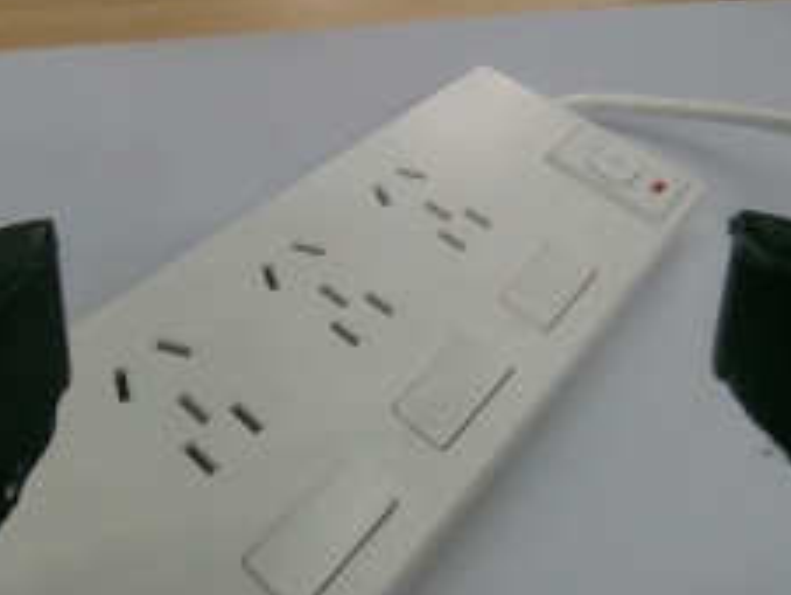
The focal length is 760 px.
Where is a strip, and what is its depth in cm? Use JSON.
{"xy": [358, 351], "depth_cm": 17.1}
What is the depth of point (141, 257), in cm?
21.6
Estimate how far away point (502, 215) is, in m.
0.210
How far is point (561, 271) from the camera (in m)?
0.197
